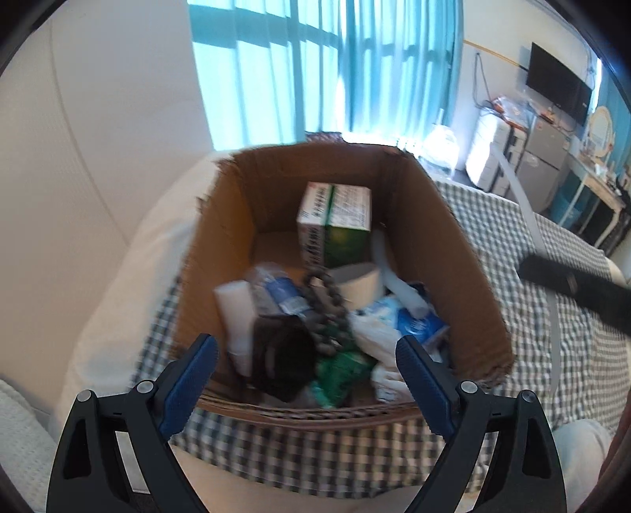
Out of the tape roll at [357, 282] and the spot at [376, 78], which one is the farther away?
The spot at [376, 78]
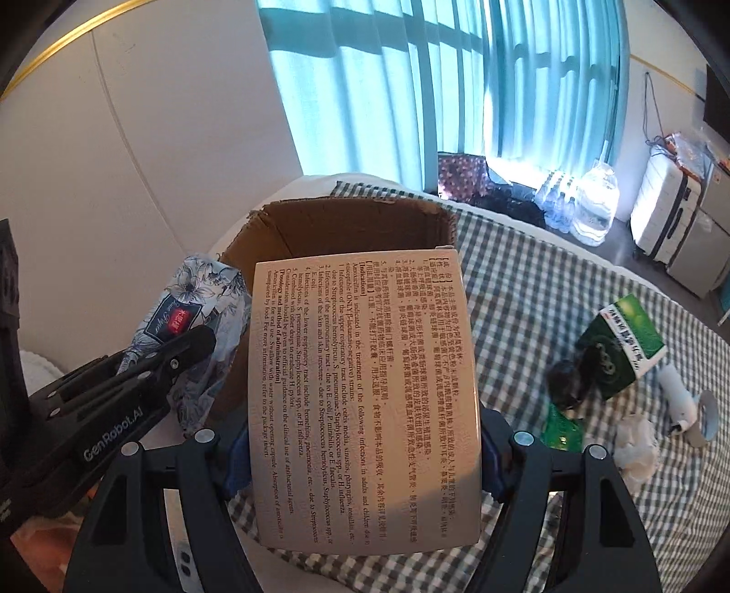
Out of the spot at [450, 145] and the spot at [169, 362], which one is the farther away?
The spot at [450, 145]
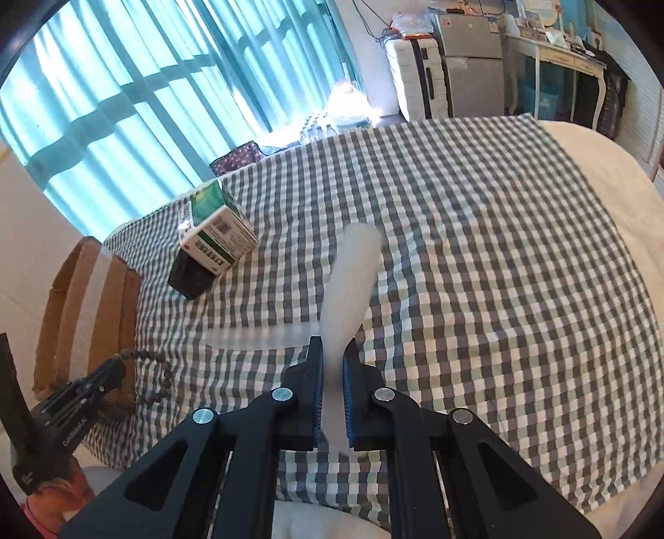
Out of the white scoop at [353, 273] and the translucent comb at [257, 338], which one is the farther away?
The translucent comb
